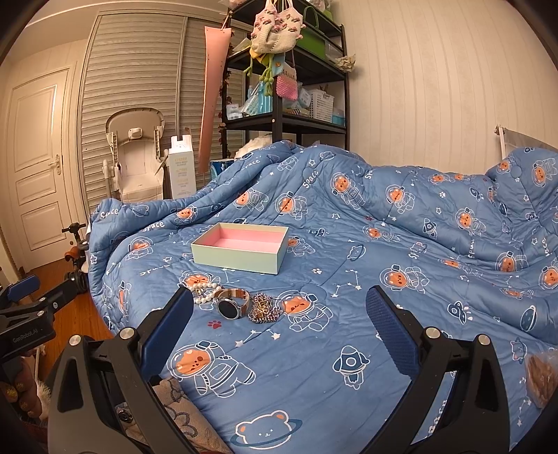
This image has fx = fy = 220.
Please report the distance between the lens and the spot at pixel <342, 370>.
Around 21.5 cm.
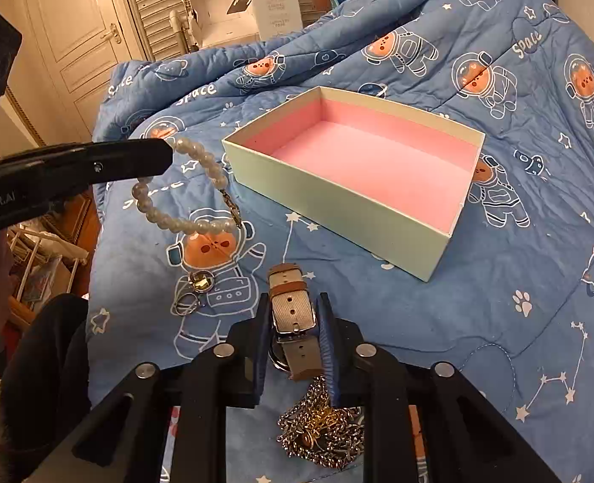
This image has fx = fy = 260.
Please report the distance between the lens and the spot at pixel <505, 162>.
Around 22.5 cm.
